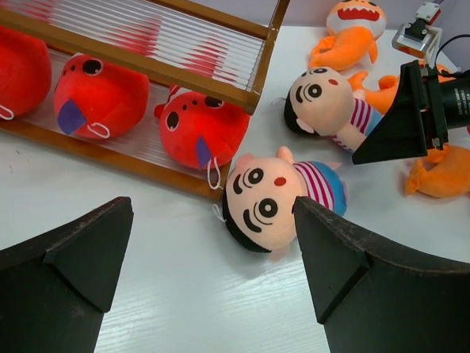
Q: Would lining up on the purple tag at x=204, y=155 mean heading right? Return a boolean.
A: False
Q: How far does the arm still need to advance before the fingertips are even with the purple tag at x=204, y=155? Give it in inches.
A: About 5.7 inches.
